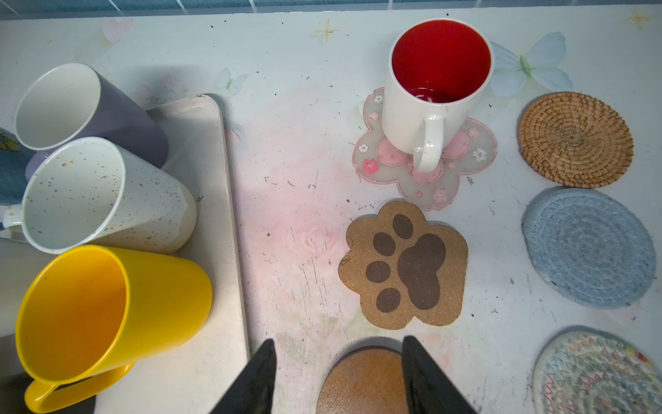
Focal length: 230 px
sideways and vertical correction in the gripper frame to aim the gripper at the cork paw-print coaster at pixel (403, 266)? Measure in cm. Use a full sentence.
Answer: In the gripper's frame, pointing the fingers straight at the cork paw-print coaster at pixel (403, 266) calls for a shift of 6.9 centimeters to the right and 6.1 centimeters down.
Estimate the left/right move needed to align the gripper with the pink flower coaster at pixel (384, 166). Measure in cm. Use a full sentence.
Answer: Lining my fingers up with the pink flower coaster at pixel (384, 166) takes a sideways move of 5.7 centimeters to the right.
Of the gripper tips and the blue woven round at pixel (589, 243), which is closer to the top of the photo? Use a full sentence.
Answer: The blue woven round at pixel (589, 243) is nearer the top of the photo than the gripper tips.
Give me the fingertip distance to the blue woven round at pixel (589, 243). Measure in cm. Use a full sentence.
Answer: Distance from the claw tips to the blue woven round at pixel (589, 243) is estimated at 27.6 centimeters.
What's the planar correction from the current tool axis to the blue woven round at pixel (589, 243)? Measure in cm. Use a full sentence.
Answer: The sideways and vertical offset from the gripper's axis to the blue woven round at pixel (589, 243) is 24.3 centimeters to the right and 3.4 centimeters down.
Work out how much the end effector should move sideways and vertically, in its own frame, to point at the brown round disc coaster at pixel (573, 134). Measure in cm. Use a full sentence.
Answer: To center the brown round disc coaster at pixel (573, 134) on the tool axis, the gripper moves 25.8 centimeters to the right and 4.9 centimeters up.
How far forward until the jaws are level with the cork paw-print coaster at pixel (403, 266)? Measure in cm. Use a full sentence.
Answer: The gripper's remaining advance to be level with the cork paw-print coaster at pixel (403, 266) is 12.7 centimeters.
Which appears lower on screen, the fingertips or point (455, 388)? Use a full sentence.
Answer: Point (455, 388) is lower in the camera image.
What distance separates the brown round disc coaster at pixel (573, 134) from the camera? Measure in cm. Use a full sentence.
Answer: The brown round disc coaster at pixel (573, 134) has a depth from the camera of 25.1 centimeters.
